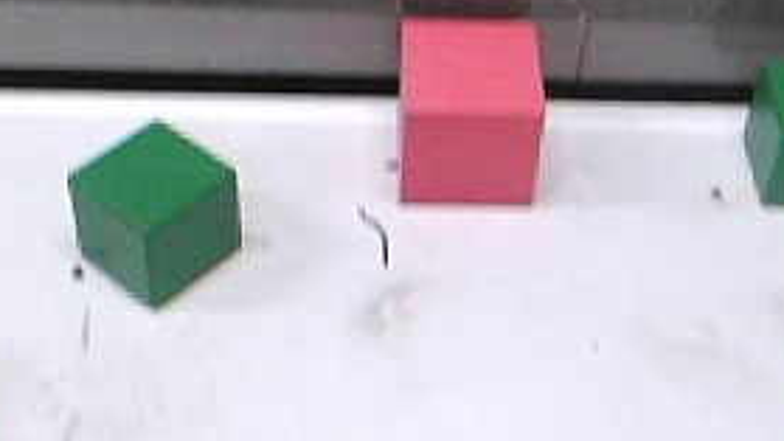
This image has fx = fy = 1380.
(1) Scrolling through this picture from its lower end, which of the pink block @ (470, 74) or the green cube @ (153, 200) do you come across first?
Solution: The green cube
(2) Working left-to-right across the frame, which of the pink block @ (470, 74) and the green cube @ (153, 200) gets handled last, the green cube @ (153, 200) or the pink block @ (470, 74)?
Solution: The pink block
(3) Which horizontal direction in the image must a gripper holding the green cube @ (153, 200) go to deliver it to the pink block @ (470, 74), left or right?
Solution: Right
